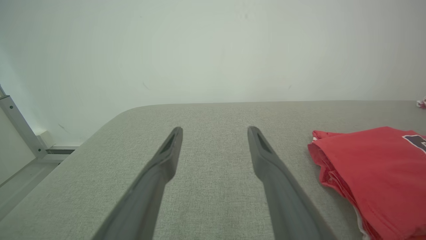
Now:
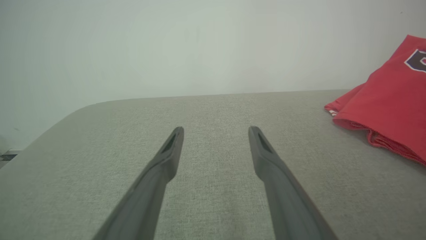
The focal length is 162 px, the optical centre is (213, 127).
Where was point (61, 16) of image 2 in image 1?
[114, 37]
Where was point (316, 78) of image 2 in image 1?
[323, 91]
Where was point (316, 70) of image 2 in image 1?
[323, 83]
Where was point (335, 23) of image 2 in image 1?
[339, 44]
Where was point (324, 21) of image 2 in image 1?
[329, 42]
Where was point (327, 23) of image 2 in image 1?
[332, 44]
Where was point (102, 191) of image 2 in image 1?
hidden
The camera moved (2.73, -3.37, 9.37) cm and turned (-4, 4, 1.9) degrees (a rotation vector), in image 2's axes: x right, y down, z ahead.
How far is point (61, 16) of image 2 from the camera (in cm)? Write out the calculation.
In image 1: (114, 37)
Lens distortion: too large to triangulate
Estimated depth ≈ 44.5 cm
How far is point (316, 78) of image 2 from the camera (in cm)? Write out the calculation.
In image 1: (323, 91)
Lens distortion: small
Without the rotation = (323, 91) rotated by (4, -4, -1.9) degrees = (308, 77)
Shift in x = 308 - 316 = -8 px, too small to triangulate
Estimated depth ≈ 58.8 cm
